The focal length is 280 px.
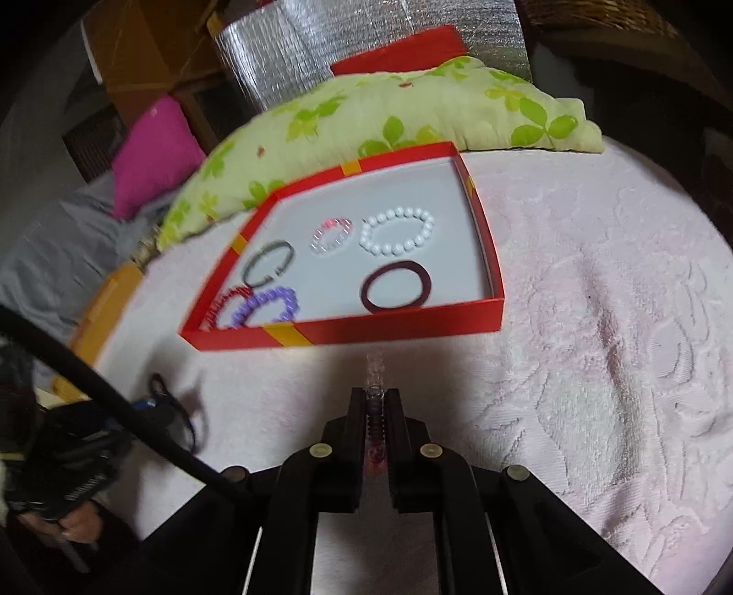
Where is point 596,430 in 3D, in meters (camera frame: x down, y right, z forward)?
(0.055, 0.116, 0.102)

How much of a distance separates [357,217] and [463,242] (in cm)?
11.9

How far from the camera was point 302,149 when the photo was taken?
0.360 meters

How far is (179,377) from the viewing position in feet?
0.747

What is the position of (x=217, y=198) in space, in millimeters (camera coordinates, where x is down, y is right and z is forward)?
(-229, -283, 425)

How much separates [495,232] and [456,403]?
5.89 inches

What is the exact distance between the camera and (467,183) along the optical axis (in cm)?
23.2

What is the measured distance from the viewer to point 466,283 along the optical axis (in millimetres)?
183

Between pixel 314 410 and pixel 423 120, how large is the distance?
0.369 meters

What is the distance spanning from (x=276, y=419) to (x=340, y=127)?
0.384 meters

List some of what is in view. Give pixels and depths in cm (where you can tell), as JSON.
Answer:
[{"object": "clear-pink bead bracelet", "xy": [375, 370]}, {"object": "pale pink textured blanket", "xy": [596, 320], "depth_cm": 13.9}]

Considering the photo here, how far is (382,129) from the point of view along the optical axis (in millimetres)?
320

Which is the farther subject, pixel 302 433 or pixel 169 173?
pixel 169 173

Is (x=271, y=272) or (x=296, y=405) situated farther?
(x=271, y=272)

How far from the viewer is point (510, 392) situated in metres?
0.133

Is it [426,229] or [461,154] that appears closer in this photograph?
[426,229]

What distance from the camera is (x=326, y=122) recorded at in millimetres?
340

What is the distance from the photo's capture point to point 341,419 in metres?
0.101
